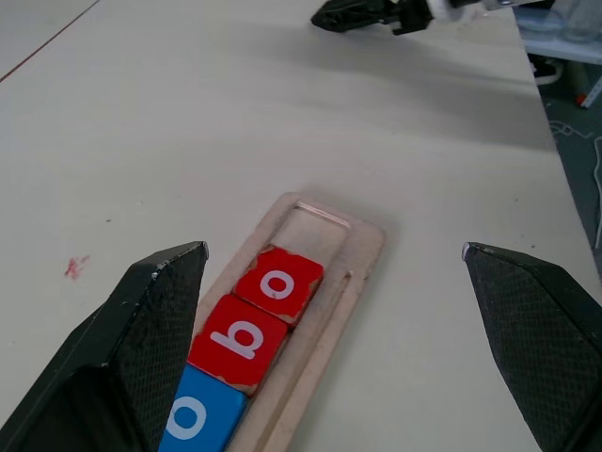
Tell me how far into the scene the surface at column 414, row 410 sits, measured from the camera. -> I'd say 14.7 centimeters.
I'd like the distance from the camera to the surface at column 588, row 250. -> Maybe 19.3 centimeters.
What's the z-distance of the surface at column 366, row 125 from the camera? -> It's 24.5 centimeters away.
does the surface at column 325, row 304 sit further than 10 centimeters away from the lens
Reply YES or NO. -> YES.
